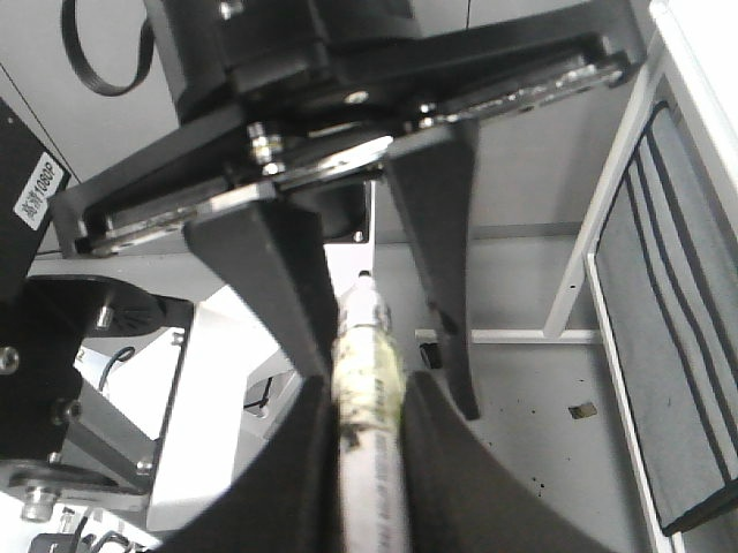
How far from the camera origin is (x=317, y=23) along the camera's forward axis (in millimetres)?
122

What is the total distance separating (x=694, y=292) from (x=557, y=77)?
515mm

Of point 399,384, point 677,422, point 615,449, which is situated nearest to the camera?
point 399,384

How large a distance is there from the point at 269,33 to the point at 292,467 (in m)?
0.09

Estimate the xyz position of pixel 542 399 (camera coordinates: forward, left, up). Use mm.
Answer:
(1197, -356, -284)

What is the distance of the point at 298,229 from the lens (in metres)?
0.16

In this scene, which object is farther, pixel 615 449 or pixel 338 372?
pixel 615 449

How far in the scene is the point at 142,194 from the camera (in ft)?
0.50

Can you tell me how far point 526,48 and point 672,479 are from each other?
2.120 ft

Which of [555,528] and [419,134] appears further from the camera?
[419,134]

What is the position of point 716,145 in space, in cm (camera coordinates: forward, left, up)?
(46.1, -27.7, 9.6)

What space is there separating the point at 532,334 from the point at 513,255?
0.824 ft

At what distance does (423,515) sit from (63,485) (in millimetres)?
137

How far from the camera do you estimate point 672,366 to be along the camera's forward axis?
0.62 metres

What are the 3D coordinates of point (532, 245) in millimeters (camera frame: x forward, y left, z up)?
(1407, -394, 46)

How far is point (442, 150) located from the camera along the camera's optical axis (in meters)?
0.13

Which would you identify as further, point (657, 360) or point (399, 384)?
point (657, 360)

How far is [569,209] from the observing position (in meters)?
1.28

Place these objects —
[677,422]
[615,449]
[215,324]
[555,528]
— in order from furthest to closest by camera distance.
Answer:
1. [615,449]
2. [677,422]
3. [215,324]
4. [555,528]

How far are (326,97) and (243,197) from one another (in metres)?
0.03

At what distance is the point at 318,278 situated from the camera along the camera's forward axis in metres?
0.16

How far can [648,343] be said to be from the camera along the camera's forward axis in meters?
0.69

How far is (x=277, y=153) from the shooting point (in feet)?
0.47
